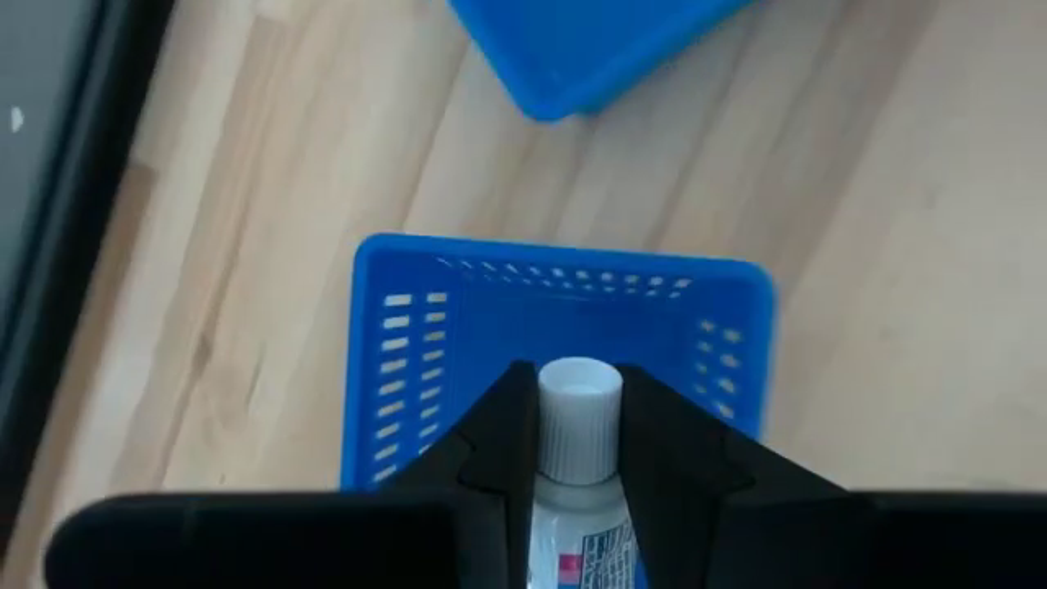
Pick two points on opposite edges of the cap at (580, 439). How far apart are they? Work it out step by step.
Real size ≈ 2.3 cm
Edges: (580, 357), (580, 485)
Size in the image = 485 - 357 = 128 px
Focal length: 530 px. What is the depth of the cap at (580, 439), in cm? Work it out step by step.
Depth = focal length × real size / size in the image = 530 × 2.3 / 128 = 9.5 cm
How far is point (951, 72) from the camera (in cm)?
16.5
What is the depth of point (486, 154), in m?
0.195
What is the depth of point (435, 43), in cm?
19.7
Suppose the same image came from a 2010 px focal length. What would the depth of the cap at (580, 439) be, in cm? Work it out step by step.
Depth = focal length × real size / size in the image = 2010 × 2.3 / 128 = 36.1 cm
